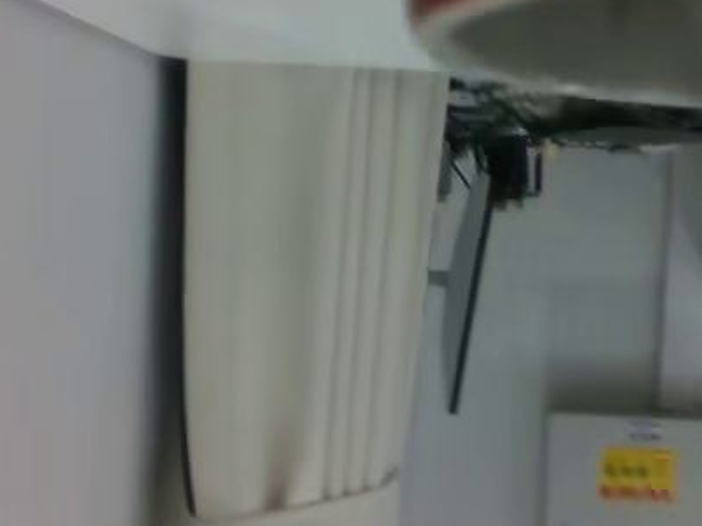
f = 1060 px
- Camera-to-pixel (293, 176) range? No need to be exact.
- I'd estimate 75 cm.
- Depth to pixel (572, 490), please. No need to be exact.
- Depth: 291 cm.
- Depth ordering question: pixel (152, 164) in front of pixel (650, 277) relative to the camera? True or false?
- true
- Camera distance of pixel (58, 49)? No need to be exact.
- The depth is 60 cm.
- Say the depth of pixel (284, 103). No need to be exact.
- Close to 74 cm.
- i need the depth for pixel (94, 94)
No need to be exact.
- Looks like 65 cm.
